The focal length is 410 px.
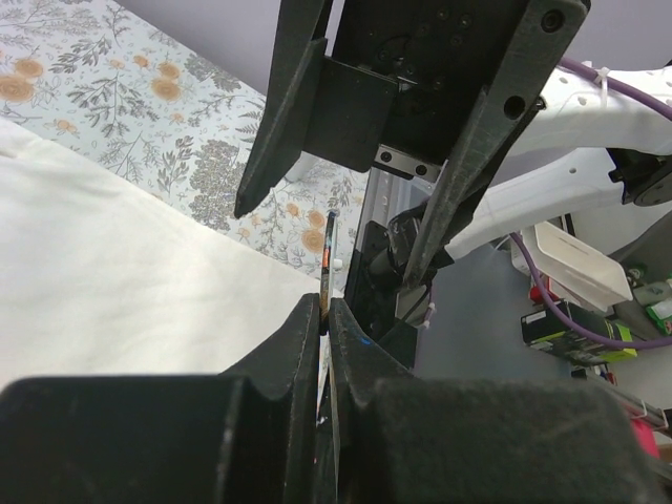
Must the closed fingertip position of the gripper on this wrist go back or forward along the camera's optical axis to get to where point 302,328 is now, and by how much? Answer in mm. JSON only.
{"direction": "back", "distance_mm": 40}

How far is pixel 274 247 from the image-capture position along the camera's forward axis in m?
0.554

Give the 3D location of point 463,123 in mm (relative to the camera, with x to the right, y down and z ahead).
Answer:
(66, -64, 199)

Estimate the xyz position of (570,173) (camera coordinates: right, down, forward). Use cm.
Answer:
(25.8, -8.7, 43.4)

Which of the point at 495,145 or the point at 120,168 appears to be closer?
the point at 495,145

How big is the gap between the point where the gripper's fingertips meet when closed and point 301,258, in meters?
0.422

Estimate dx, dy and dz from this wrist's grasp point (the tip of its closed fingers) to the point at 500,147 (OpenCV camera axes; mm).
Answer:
(73, -63, 20)

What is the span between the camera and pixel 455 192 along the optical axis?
0.157m

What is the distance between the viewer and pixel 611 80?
0.326m

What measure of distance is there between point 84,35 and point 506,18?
601mm

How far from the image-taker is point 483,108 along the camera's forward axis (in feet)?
0.519

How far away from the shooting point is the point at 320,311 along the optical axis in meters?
0.129

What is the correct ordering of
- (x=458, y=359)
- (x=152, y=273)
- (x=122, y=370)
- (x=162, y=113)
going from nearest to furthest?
(x=122, y=370), (x=152, y=273), (x=162, y=113), (x=458, y=359)

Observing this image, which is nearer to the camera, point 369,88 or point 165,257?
point 369,88

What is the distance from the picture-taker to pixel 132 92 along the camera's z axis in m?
0.553

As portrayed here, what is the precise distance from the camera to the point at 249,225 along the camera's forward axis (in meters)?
0.551

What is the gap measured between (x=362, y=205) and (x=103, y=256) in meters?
0.402

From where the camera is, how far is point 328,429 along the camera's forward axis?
0.471 meters

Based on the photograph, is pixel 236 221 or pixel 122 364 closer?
pixel 122 364

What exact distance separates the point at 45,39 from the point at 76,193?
9.57 inches

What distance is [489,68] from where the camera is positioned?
0.175 meters

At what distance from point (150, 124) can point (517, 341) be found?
2.262 feet

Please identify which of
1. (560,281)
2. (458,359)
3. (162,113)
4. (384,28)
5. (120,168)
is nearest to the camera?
(384,28)

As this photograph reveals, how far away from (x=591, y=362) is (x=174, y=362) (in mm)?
748

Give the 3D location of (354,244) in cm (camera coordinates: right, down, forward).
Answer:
(4.1, -1.8, 63.7)

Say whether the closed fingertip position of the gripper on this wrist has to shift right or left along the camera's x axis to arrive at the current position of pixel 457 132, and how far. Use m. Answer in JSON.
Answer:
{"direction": "right", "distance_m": 0.065}

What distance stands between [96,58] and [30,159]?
207 millimetres
